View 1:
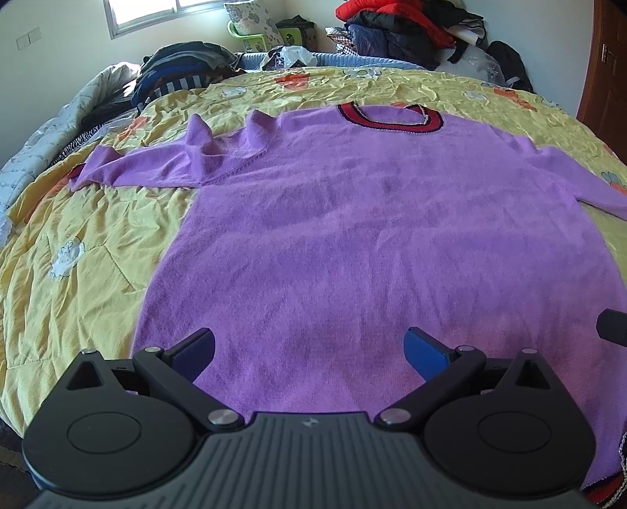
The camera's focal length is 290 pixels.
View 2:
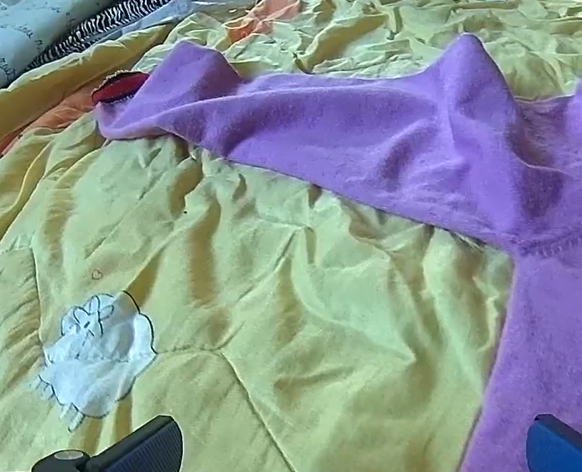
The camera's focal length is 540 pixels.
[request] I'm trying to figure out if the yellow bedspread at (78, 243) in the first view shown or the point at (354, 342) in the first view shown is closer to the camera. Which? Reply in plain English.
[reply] Looks like the point at (354, 342) in the first view shown.
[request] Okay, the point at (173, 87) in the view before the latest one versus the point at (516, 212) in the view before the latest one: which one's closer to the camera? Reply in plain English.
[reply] The point at (516, 212) in the view before the latest one, I think.
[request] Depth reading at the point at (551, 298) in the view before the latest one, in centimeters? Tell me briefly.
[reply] 18.4 cm or so.
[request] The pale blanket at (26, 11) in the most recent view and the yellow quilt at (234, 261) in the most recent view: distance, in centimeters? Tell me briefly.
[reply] ~82.0 cm
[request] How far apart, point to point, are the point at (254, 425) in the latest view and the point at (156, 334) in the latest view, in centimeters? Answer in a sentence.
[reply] It comes to 6.6 cm.
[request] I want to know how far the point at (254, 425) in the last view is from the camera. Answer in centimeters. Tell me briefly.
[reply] 18.9 cm or so.
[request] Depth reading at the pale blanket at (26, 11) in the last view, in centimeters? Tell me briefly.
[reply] Close to 80.5 cm.
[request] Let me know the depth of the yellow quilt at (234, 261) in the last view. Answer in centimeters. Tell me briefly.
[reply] About 25.6 cm from the camera.
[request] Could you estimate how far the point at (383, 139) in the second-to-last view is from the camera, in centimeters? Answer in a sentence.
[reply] The depth is 36.0 cm.
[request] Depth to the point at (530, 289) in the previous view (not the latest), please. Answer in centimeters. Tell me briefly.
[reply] Somewhere near 19.3 cm.
